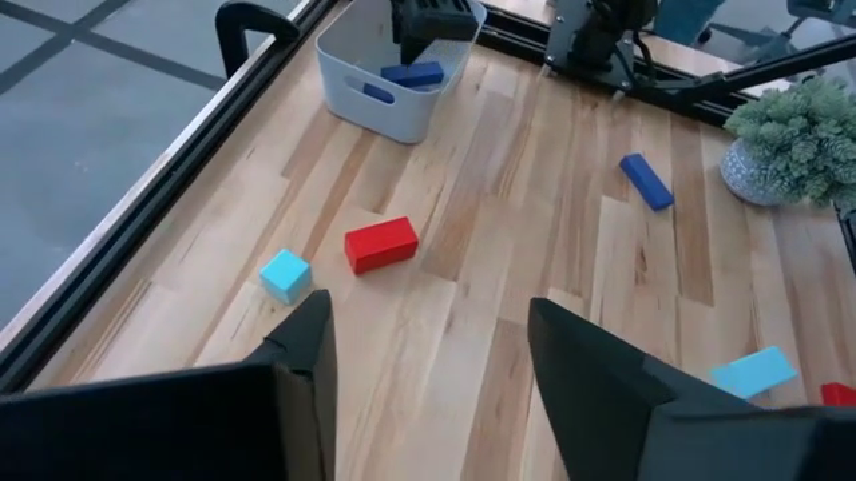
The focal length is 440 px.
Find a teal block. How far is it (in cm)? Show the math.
Pixel: (286, 273)
Edge pixels: (271, 295), (299, 258)
Size in pixels = √((299 − 271)² + (295 − 258)²) = 46 px
True size ≈ 3.9 cm
Depth = focal length × true size ÷ size in pixels = 440 × 3.9 ÷ 46 = 37.3 cm
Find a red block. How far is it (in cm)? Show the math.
Pixel: (381, 245)
Edge pixels: (348, 255), (415, 233)
Size in pixels = √((415 − 348)² + (255 − 233)²) = 71 px
True size ≈ 6.3 cm
Depth = focal length × true size ÷ size in pixels = 440 × 6.3 ÷ 71 = 39.0 cm
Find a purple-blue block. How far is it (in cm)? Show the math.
Pixel: (637, 169)
Edge pixels: (627, 157), (665, 206)
Size in pixels = √((665 − 627)² + (206 − 157)²) = 62 px
True size ≈ 7.5 cm
Depth = focal length × true size ÷ size in pixels = 440 × 7.5 ÷ 62 = 53.2 cm
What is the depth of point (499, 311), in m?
0.402
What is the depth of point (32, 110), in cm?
146.2
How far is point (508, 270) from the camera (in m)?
0.427
